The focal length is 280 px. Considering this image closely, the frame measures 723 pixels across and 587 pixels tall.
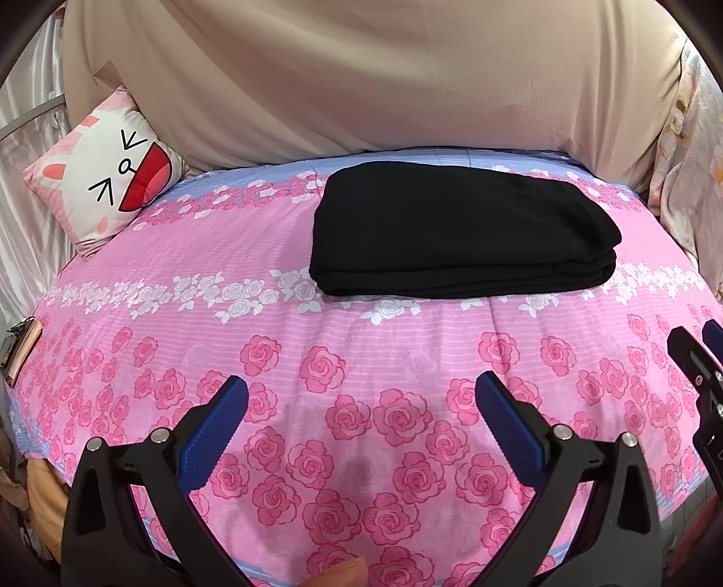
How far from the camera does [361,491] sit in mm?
131

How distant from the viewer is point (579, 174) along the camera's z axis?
441mm

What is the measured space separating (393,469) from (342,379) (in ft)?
0.241

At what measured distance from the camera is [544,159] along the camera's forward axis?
1.570 feet

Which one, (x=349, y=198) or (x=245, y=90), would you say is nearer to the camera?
(x=349, y=198)

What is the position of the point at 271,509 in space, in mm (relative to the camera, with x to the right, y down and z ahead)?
(-52, 127, 122)

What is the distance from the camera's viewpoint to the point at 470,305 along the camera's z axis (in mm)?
226

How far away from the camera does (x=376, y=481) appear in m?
0.135

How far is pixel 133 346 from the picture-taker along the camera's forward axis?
0.220 m

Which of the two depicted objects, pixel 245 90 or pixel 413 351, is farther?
pixel 245 90

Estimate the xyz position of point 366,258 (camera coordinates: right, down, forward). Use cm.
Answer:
(0.6, -2.9, 21.9)

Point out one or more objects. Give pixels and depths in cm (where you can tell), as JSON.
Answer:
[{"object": "cartoon-cat pillow", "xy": [105, 176]}, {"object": "pink rose-print bedspread", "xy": [316, 352], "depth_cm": 20.7}]

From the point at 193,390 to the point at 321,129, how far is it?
500 mm

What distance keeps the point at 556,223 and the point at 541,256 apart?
0.061 metres

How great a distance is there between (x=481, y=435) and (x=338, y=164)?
0.516 meters

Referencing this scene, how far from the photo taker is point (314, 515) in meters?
0.119

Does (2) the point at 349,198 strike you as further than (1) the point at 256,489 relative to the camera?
Yes

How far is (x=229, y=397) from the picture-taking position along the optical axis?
9.3cm
